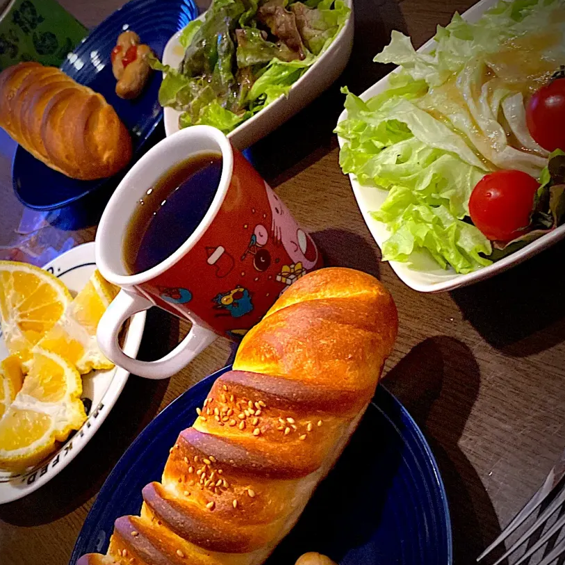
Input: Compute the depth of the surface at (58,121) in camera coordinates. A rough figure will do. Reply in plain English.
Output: 567mm or so.
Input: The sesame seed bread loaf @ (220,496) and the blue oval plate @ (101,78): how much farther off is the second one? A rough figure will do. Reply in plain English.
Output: Roughly 279mm farther from the camera.
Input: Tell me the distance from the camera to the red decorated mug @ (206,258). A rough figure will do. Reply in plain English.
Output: Around 390mm.
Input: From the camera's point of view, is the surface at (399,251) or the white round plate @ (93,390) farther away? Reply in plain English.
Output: I'd go with the white round plate @ (93,390).
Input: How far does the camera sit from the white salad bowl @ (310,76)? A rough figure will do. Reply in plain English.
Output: It's about 475mm away.
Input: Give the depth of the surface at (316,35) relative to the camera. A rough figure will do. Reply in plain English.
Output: The surface at (316,35) sits about 495mm away.
